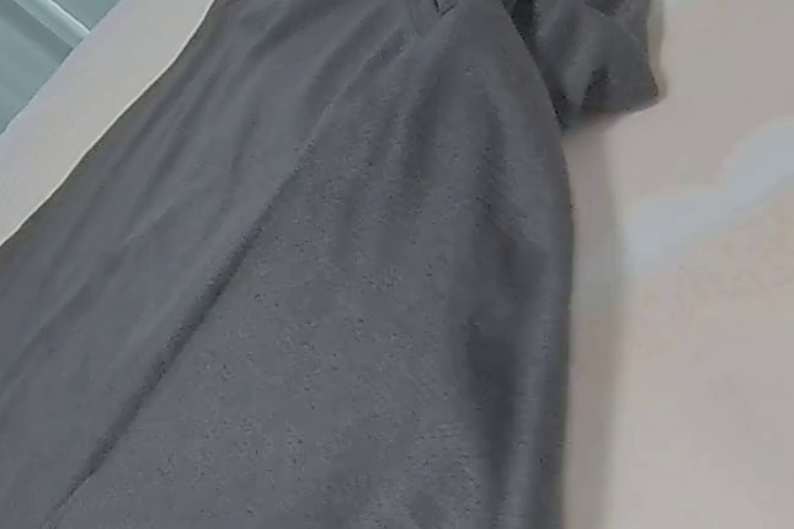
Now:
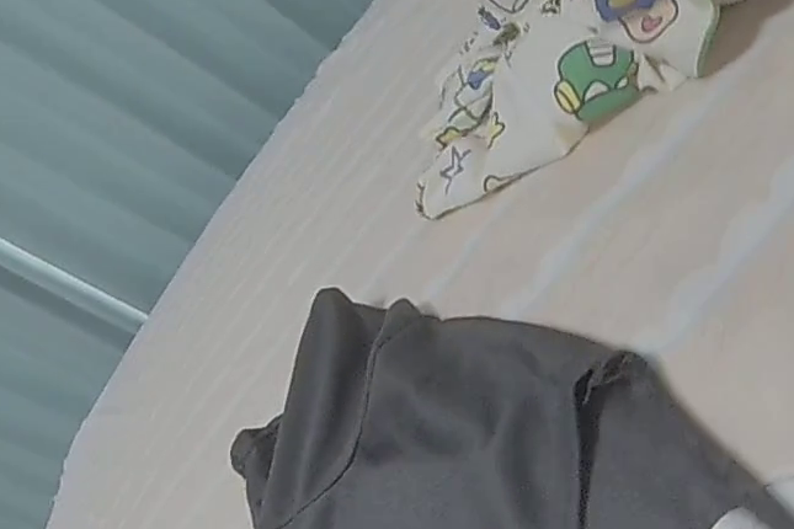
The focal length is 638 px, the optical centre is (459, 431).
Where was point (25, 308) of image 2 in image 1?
out of view
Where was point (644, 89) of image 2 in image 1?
out of view
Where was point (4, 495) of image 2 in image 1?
out of view
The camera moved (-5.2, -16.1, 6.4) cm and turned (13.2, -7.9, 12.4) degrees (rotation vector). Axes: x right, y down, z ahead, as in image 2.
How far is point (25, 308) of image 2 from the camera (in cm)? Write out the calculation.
Match in image 1: out of view, so can't triangulate
Estimated depth ~ 149.6 cm
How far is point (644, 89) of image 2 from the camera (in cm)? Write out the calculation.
Match in image 1: out of view, so can't triangulate
Estimated depth ~ 28.8 cm
